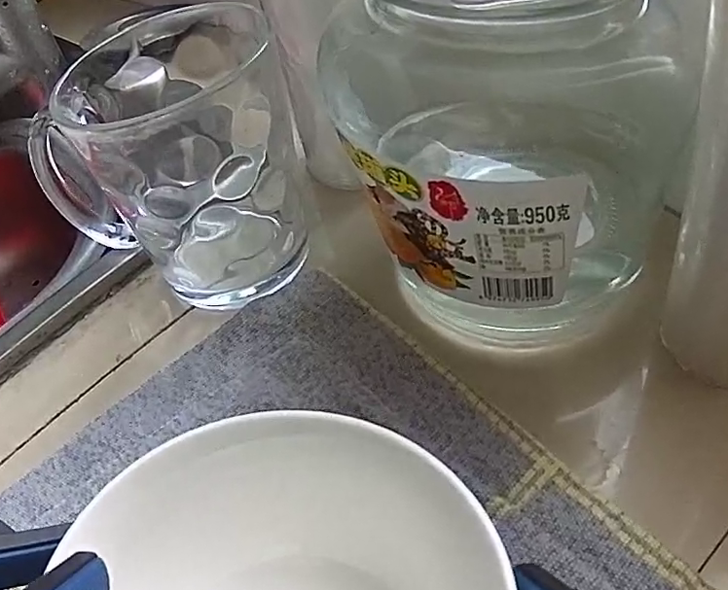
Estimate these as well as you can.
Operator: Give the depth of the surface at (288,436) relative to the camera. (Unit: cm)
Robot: 15.4
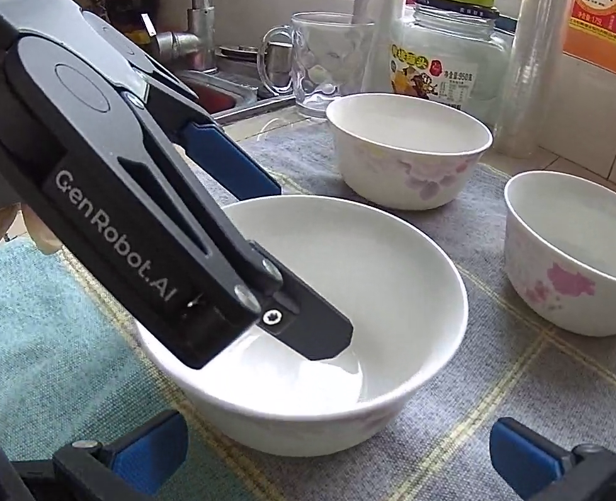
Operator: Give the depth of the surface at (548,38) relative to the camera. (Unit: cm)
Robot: 34.4
